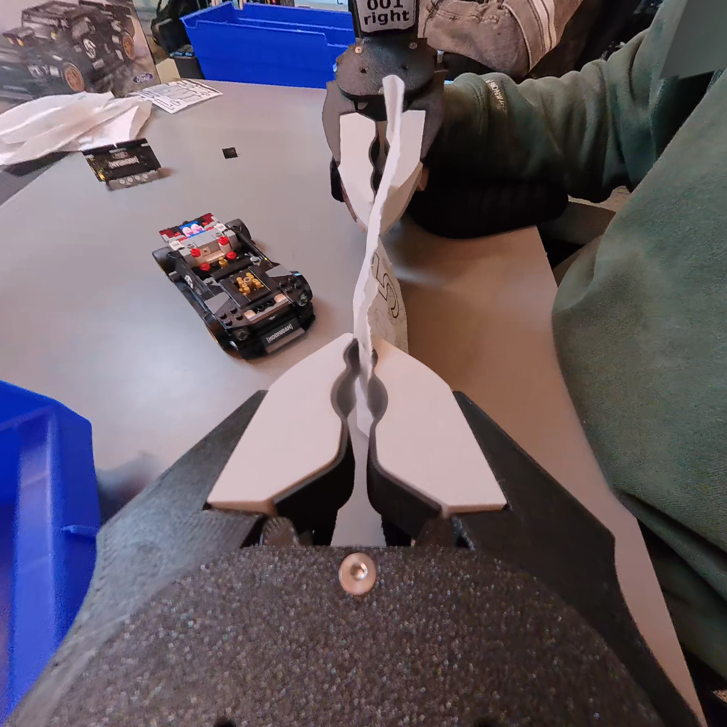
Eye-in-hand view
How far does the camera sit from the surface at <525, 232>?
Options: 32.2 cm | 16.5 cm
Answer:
32.2 cm
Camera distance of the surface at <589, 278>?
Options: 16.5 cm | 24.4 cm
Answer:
24.4 cm
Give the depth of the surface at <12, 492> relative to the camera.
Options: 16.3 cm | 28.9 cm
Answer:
16.3 cm
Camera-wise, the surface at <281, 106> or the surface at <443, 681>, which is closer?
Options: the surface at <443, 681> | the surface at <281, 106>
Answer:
the surface at <443, 681>
